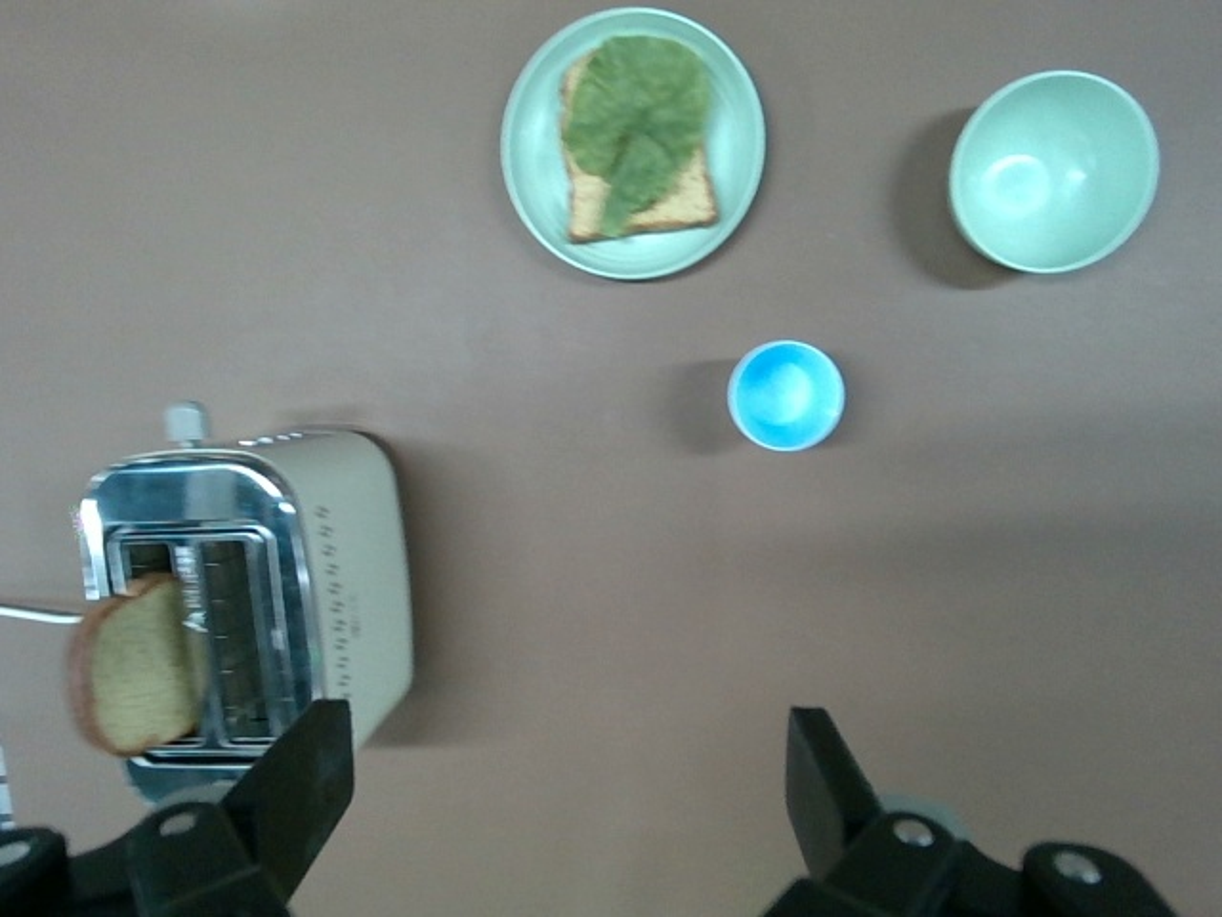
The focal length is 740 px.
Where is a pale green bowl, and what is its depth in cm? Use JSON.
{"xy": [1054, 163], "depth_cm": 54.6}
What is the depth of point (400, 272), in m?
0.617
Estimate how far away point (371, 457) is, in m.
0.601
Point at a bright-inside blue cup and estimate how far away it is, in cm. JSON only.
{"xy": [787, 390], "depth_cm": 58.7}
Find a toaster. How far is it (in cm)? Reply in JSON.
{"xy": [277, 530], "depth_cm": 46.8}
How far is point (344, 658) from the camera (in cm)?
51.2
